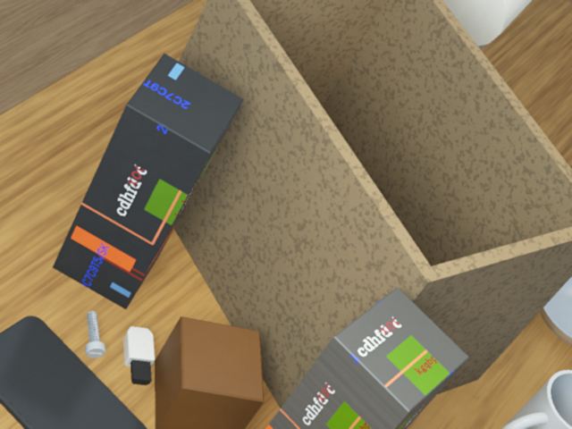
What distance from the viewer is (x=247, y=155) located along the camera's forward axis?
1.07 meters

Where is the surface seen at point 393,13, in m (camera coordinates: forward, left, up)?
(1.188, -0.093, 0.173)

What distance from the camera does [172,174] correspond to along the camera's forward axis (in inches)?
38.96

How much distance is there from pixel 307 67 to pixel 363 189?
0.27 m

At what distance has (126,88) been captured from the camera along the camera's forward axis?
1.26 m

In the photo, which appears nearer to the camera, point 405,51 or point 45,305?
point 45,305

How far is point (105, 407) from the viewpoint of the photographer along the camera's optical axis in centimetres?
102.4

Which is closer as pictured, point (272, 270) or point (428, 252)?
point (272, 270)

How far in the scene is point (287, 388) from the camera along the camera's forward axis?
108.6cm

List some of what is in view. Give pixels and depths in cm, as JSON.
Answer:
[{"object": "plug", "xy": [138, 354], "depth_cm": 106.1}, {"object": "block", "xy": [208, 376], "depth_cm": 100.9}]

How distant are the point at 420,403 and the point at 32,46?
1765mm

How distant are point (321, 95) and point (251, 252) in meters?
0.23

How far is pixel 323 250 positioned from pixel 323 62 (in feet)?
0.86

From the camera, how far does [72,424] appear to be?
3.294ft

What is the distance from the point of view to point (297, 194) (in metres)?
1.03

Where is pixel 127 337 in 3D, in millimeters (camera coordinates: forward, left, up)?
(1069, 123, -96)

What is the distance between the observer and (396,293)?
92.9 cm
